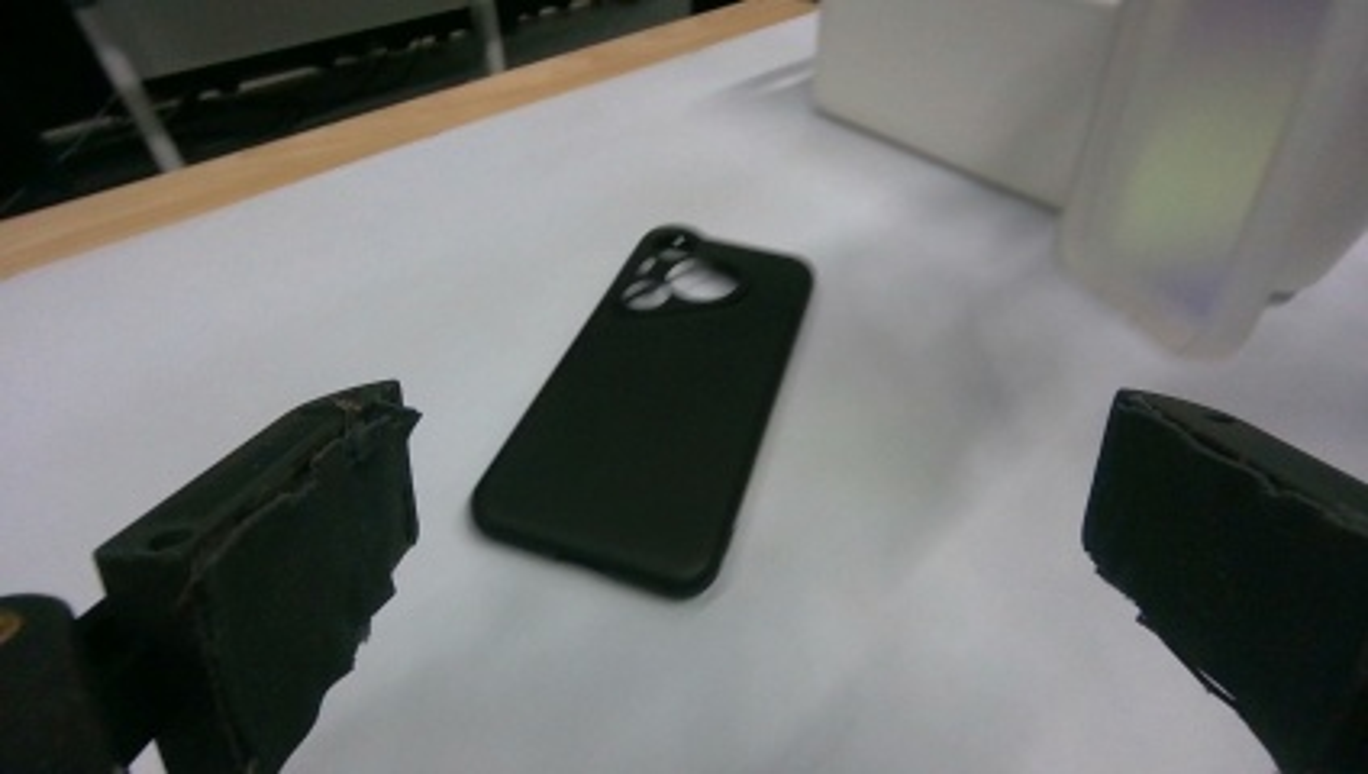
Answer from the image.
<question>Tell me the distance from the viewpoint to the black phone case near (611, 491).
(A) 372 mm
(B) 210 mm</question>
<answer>(B)</answer>
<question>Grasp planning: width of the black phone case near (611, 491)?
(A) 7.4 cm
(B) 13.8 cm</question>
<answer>(A)</answer>
